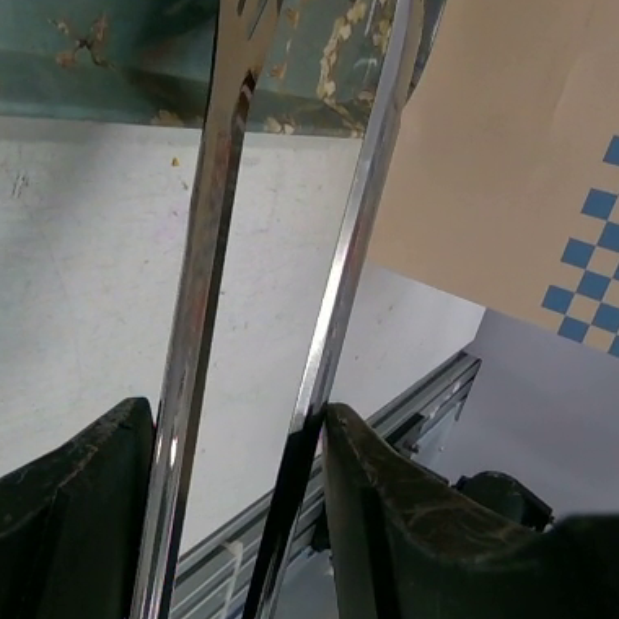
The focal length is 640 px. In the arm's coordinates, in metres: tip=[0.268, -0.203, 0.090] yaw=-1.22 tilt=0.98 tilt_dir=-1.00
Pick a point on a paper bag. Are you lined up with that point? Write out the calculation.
Paper bag: pixel (590, 181)
Spot straight below the gripper: (23, 304)
Error right in the picture ≈ 0.218 m
Error up in the picture ≈ -0.019 m, after correcting for the viewing angle (in raw pixels, the point is above the landing spot)
Picture right, in the arm's axes = (cos(yaw), sin(yaw)) = (cos(-1.22), sin(-1.22)) = (0.344, -0.939)
Picture up, in the arm's axes = (-sin(yaw), cos(yaw)) = (0.939, 0.344)
Move = error right × picture right + error up × picture up = 0.218 × (0.344, -0.939) + (-0.019) × (0.939, 0.344) = (0.057, -0.211) m
New position = tip + move = (0.268, -0.203) + (0.057, -0.211) = (0.325, -0.414) m
Length of the move = √(0.057² + (-0.211)²) = 0.219 m
Lined up (within 0.02 m)? 0.219 ≥ 0.02, so no
